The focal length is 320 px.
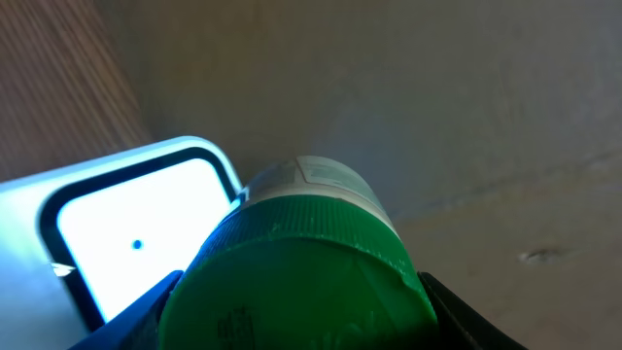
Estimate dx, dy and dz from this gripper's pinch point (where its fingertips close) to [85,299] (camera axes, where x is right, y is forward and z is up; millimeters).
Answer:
(-83, 21, -12)

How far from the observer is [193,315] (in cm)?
6.3

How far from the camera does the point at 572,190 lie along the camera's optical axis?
0.163 metres

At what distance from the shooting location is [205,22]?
0.237 m

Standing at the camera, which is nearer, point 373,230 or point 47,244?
point 373,230

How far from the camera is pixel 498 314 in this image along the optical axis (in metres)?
0.186

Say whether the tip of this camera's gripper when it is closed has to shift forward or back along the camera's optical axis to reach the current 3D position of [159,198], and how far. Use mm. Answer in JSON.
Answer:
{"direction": "forward", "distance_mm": 53}

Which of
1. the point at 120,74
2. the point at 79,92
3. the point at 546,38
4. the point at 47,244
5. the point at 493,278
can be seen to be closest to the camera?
the point at 47,244

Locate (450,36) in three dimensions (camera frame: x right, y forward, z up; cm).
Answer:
(7.9, 17.5, 7.6)

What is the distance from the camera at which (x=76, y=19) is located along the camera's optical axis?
23.0 centimetres

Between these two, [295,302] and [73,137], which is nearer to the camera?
[295,302]

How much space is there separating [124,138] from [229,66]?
93 mm

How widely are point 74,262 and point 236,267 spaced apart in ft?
0.308

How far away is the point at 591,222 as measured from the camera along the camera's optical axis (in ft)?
0.533

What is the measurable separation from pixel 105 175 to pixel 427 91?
0.559 ft

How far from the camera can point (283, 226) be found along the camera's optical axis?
0.064 metres

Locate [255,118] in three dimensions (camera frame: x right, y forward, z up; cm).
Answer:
(-3.9, 23.0, 4.0)

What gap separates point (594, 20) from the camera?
0.492 ft

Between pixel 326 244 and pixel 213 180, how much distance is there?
0.121m

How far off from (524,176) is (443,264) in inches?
2.70

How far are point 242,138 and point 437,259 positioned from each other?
0.517 ft

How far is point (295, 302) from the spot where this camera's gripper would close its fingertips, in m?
0.034

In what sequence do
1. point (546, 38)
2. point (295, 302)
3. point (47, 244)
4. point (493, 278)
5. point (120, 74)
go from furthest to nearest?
point (120, 74)
point (493, 278)
point (546, 38)
point (47, 244)
point (295, 302)

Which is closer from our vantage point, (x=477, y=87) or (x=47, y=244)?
(x=47, y=244)

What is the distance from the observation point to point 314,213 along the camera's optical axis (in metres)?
0.070

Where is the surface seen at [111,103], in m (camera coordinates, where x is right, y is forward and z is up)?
(-0.145, 0.230, 0.051)

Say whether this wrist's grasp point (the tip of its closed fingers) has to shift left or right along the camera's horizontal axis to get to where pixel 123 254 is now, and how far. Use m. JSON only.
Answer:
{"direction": "left", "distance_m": 0.077}
